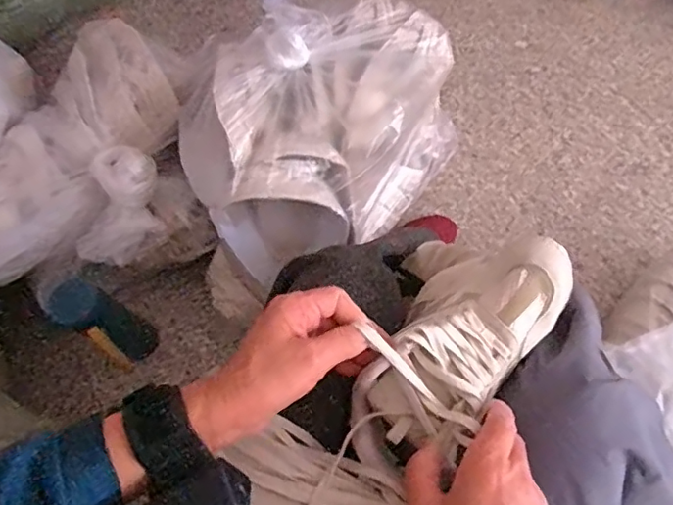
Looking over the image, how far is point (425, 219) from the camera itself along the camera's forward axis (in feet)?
2.978

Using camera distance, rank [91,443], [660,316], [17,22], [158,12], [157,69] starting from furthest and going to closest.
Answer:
[158,12]
[17,22]
[157,69]
[660,316]
[91,443]

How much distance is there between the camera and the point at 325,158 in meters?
0.720

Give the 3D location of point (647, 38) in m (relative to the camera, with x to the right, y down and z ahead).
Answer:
(0.615, -0.420, 1.051)

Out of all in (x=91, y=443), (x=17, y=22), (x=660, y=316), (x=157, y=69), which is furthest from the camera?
(x=17, y=22)

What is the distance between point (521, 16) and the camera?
3.573 ft

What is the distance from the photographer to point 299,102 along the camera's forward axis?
0.748m

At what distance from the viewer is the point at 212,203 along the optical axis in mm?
735

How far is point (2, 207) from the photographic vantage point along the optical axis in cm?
75.0

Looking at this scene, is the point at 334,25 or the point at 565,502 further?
the point at 334,25

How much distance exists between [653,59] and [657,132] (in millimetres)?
170

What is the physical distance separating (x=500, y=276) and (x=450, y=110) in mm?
681

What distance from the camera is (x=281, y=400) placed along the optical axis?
0.346 meters

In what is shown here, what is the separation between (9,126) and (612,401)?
33.55 inches

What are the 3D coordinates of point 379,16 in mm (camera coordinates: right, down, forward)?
(63, -332, 770)

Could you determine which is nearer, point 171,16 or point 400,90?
point 400,90

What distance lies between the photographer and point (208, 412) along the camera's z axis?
0.336 meters

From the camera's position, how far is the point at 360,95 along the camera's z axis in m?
0.776

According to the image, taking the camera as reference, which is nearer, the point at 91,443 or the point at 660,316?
the point at 91,443

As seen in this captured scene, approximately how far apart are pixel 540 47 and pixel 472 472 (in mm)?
967

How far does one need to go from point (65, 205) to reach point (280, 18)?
0.386m

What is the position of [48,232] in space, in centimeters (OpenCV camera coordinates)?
(-39.1, -2.6, 76.4)

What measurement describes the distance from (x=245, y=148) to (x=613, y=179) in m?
0.649
